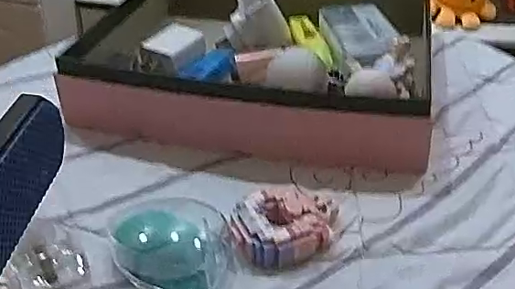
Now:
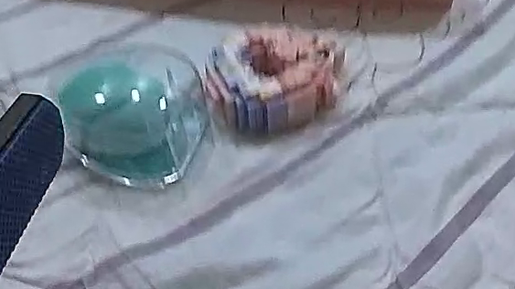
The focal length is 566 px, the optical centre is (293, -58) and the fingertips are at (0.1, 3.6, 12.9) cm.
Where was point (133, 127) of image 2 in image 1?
[175, 260]
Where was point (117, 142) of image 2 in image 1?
[162, 269]
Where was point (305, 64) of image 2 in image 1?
[308, 217]
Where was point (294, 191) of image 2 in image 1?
out of view
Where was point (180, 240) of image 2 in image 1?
out of view
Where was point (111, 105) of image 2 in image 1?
[157, 243]
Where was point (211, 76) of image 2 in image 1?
[235, 223]
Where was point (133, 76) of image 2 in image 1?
[173, 221]
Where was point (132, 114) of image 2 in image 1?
[174, 250]
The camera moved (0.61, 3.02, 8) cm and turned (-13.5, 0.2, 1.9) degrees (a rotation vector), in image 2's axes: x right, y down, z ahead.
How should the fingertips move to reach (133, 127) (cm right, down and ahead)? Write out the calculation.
Same point in image 1: (175, 260)
Lens distortion: too large to triangulate
Estimated depth ≈ 20.7 cm
Right of the camera ≈ -6.3 cm
Down from the camera ≈ 7.3 cm
Offset = (right, down, depth) - fingertips = (-6.3, 7.3, 20.7) - (0.1, 3.6, 12.9) = (-6.4, 3.7, 7.8) cm
Would closing now pinch that exact spot? no
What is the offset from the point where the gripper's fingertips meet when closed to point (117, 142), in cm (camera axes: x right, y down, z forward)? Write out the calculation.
Same point in image 1: (162, 269)
Lens distortion: too large to triangulate
Estimated depth ≈ 20.4 cm
Right of the camera ≈ -6.9 cm
Down from the camera ≈ 7.8 cm
Offset = (right, down, depth) - fingertips = (-6.9, 7.8, 20.4) - (0.1, 3.6, 12.9) = (-7.0, 4.2, 7.5) cm
Would closing now pinch that exact spot? no
